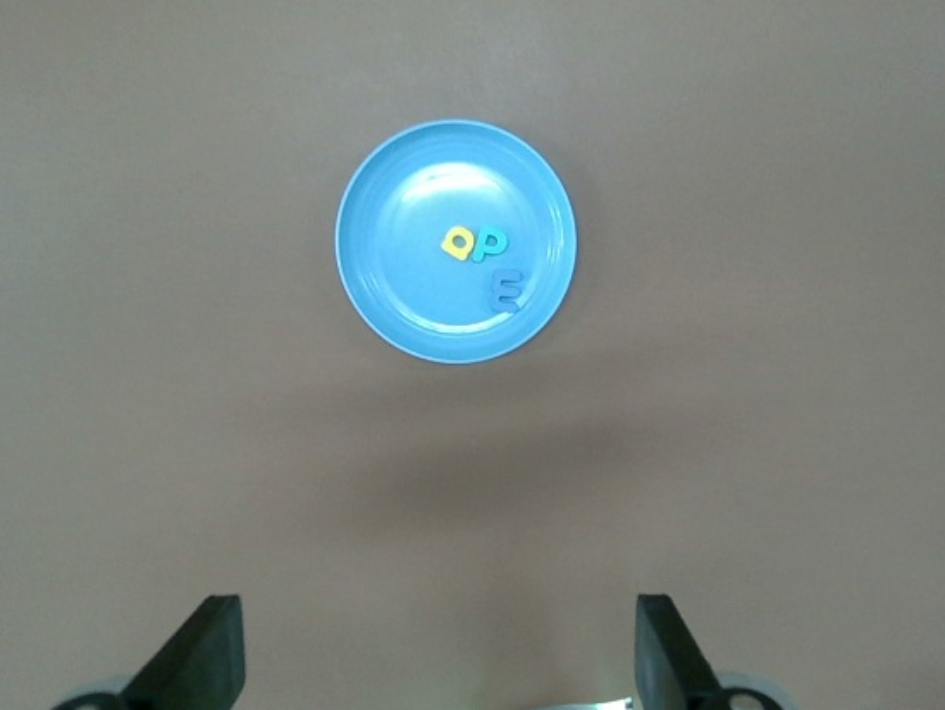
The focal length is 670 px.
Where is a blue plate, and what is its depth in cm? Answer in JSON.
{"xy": [457, 242], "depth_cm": 56.3}
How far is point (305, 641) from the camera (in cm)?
65.4
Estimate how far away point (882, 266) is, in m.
0.575
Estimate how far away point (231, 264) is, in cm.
57.4
